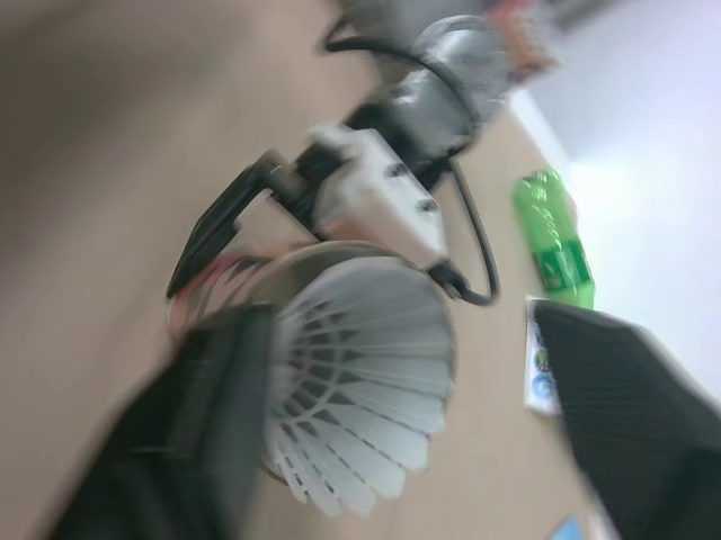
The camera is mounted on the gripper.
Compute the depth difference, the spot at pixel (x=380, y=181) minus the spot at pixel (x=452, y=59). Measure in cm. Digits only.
-5.5

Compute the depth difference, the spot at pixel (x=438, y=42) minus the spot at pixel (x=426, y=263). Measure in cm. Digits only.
5.1

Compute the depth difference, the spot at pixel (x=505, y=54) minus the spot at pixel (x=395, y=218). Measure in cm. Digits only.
7.2

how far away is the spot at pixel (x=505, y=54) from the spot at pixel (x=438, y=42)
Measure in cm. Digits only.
3.7

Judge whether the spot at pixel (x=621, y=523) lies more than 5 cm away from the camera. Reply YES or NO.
YES

